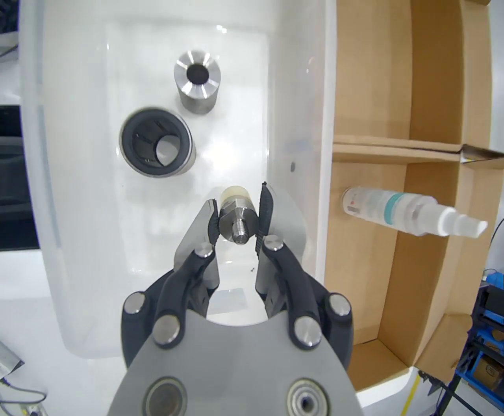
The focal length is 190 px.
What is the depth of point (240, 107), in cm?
21.1
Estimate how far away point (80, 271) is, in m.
0.204
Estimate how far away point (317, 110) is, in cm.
13.7
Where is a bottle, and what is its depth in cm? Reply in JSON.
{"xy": [415, 214], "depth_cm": 16.4}
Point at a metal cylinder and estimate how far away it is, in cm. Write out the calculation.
Pixel: (197, 71)
Edges: (175, 82), (220, 82)
Size in pixels = 220 - 175 = 45 px
Real size ≈ 3.6 cm
Distance from the camera = focal length · real size / size in pixels = 190 · 3.6 / 45 = 15.2 cm
